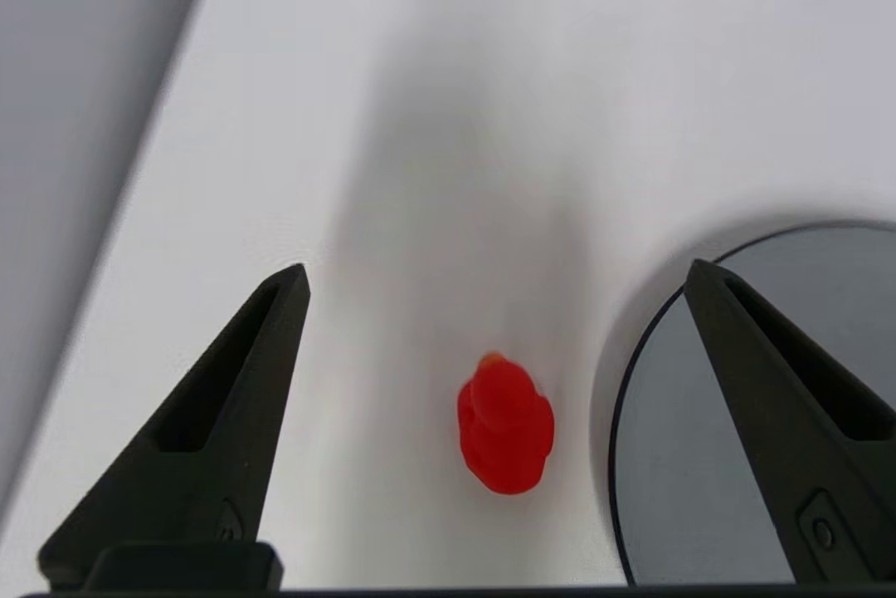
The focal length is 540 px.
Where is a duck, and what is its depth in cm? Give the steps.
Position in the image: (506, 425)
Opposite edges: (506, 357), (506, 494)
Apparent size = 494 - 357 = 137 px
Real size ~ 5.7 cm
Depth = focal length * real size / apparent size = 540 * 5.7 / 137 = 22.5 cm
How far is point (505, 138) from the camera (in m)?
0.284
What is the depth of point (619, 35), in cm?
30.2
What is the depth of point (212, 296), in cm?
26.3
